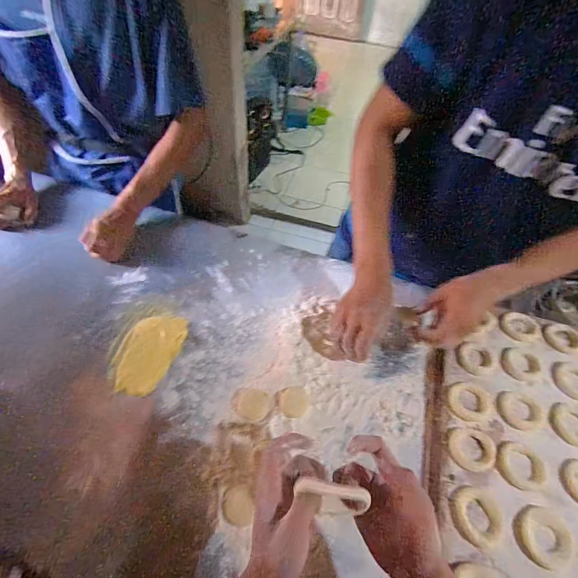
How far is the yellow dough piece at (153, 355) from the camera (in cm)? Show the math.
Opposite edges: (171, 314), (122, 393)
Physical size: about 15.8 cm
Size in the image = sqrt((171 - 122)^2 + (393 - 314)^2) = 93 px
Focal length: about 350 px
Depth = focal length * physical size / size in the image = 350 * 15.8 / 93 = 59.5 cm
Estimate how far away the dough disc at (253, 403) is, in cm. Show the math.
Opposite edges: (236, 406), (271, 406)
Physical size: about 5.6 cm
Size in the image = 271 - 236 = 35 px
Depth = focal length * physical size / size in the image = 350 * 5.6 / 35 = 56.0 cm
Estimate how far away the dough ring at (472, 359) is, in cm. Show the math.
Opposite edges: (454, 351), (494, 367)
Physical size: about 7.4 cm
Size in the image = sqrt((494 - 454)^2 + (367 - 351)^2) = 43 px
Depth = focal length * physical size / size in the image = 350 * 7.4 / 43 = 60.2 cm
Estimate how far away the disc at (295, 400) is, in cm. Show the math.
Opposite edges: (294, 386), (294, 418)
Physical size: about 5.0 cm
Size in the image = 418 - 386 = 32 px
Depth = focal length * physical size / size in the image = 350 * 5.0 / 32 = 54.7 cm
